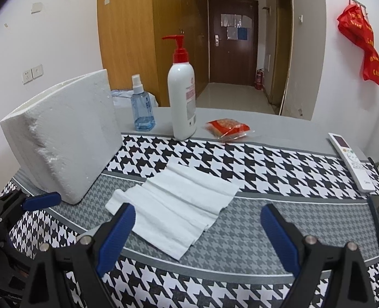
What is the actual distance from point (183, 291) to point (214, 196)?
0.120 metres

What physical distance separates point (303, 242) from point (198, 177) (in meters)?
0.179

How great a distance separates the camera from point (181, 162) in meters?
0.268

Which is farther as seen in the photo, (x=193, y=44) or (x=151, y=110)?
(x=193, y=44)

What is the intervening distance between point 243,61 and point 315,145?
3.374m

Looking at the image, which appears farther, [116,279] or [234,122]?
[234,122]

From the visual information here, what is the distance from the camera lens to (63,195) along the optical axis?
188 mm

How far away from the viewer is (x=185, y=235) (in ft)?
0.517

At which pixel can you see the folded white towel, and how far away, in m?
(175,209), 0.189 m

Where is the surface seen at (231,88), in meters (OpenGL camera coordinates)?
(0.797, 1.261, -3.004)

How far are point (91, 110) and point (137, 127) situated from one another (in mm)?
145

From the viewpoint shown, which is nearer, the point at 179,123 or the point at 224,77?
the point at 179,123

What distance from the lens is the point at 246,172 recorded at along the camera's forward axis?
239 millimetres

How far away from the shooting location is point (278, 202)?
189mm

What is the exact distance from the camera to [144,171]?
25.5 cm

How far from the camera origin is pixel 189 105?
28.5 cm

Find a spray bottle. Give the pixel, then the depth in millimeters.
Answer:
(143, 109), 335 millimeters

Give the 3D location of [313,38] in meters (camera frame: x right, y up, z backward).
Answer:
(0.923, 0.893, -0.783)

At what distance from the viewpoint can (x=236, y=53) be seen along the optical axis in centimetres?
288.1

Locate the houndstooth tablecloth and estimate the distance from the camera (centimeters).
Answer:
[197, 295], 11.4 centimeters

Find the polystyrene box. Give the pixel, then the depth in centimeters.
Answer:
(60, 136), 16.5 centimeters
